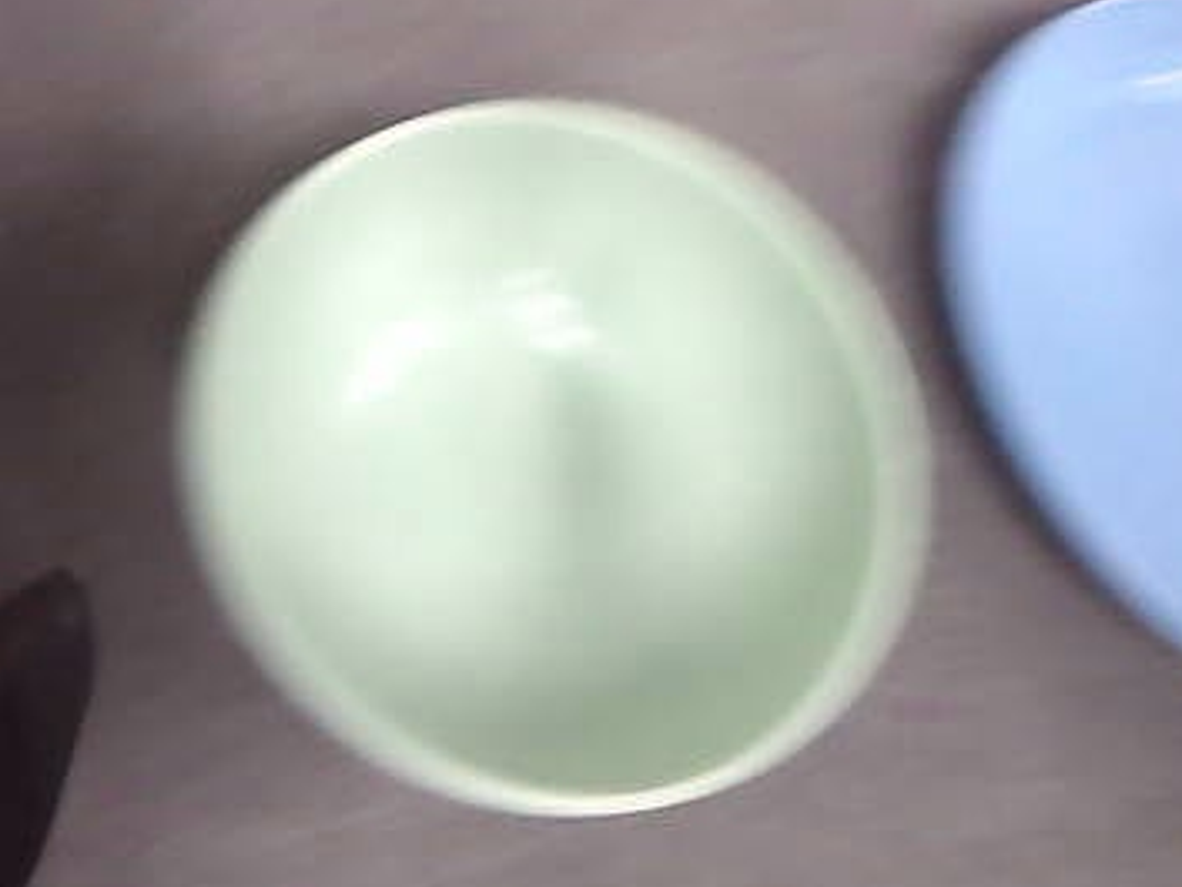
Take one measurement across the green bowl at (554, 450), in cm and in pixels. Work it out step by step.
True size ≈ 13.7 cm
Edge pixels: (554, 102), (554, 815)
Size in pixels = 815 - 102 = 713 px
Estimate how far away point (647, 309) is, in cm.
33.3
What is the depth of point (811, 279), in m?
0.316
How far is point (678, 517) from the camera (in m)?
0.326
